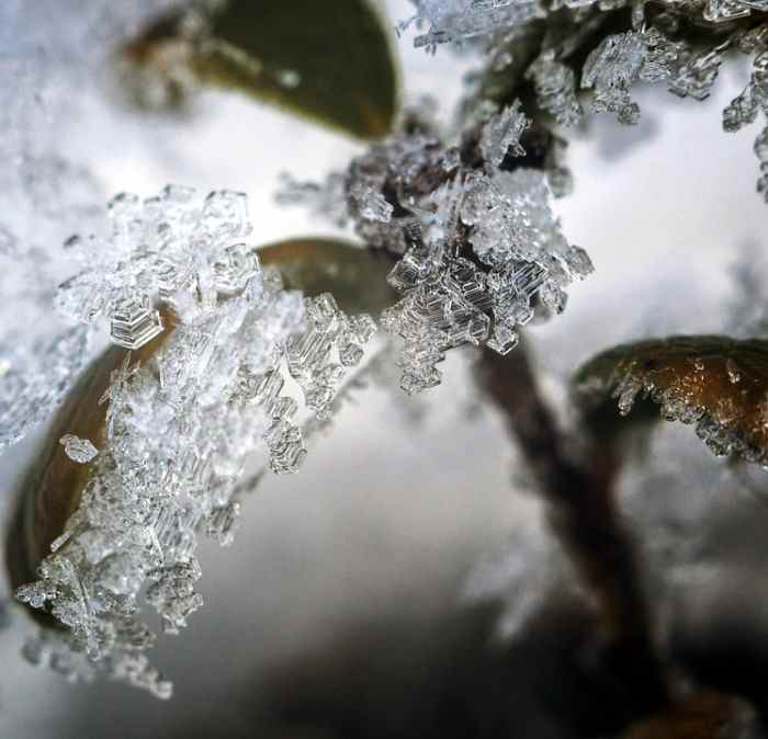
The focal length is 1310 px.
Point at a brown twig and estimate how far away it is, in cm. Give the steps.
Position in the image: (584, 527)
Edge pixels: (511, 353), (659, 705)
Apparent size = √((659 - 511)² + (705 - 353)²) = 382 px
True size ≈ 1.3 cm
Distance = focal length × true size / apparent size = 1310 × 1.3 / 382 = 4.5 cm
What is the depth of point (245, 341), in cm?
3.0
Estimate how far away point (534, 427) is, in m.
0.043
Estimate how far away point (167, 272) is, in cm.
3.0
